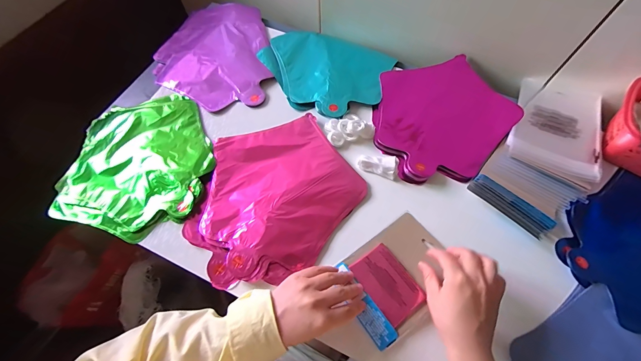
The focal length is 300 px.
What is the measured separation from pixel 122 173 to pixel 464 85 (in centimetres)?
59.7

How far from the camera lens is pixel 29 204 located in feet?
2.613

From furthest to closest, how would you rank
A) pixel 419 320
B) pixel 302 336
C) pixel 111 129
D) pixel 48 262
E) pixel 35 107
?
pixel 48 262 → pixel 35 107 → pixel 111 129 → pixel 419 320 → pixel 302 336

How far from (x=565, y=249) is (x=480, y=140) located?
193 mm

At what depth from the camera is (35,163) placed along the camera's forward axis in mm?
708

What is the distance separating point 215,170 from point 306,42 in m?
0.329

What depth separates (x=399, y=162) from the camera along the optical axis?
1.583ft

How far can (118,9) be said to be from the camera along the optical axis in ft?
2.357

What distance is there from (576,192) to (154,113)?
695 mm

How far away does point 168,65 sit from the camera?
23.82 inches

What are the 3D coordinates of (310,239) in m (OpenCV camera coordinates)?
(-0.014, 0.084, 0.426)

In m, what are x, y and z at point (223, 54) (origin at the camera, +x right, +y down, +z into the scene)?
(-0.194, -0.250, 0.591)

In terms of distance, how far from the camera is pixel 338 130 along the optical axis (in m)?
0.497

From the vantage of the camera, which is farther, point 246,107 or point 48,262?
point 48,262

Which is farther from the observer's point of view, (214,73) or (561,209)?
(214,73)

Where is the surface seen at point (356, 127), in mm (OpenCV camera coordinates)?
(59, -88, 491)

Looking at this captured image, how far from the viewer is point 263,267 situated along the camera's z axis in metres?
0.409

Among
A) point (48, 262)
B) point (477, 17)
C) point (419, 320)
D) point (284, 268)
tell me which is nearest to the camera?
point (419, 320)

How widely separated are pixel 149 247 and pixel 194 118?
0.754ft

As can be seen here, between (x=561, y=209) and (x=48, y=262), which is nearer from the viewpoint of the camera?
(x=561, y=209)

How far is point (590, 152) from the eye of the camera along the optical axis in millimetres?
460

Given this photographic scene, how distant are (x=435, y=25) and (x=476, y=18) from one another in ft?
0.251

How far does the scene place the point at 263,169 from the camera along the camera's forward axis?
477 mm
